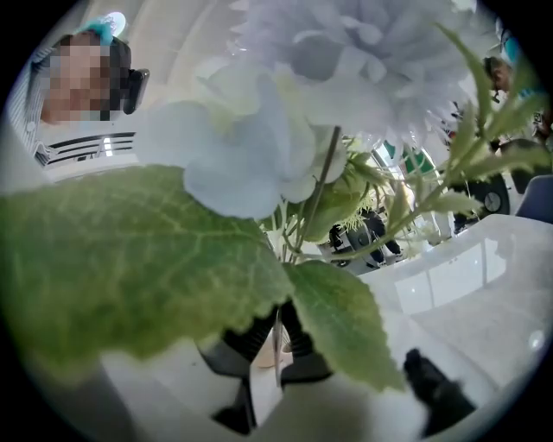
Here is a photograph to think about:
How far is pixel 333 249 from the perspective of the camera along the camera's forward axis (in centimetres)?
295.7

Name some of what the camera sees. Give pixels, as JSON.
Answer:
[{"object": "leaf", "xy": [130, 260]}]

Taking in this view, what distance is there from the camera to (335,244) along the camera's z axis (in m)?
2.79
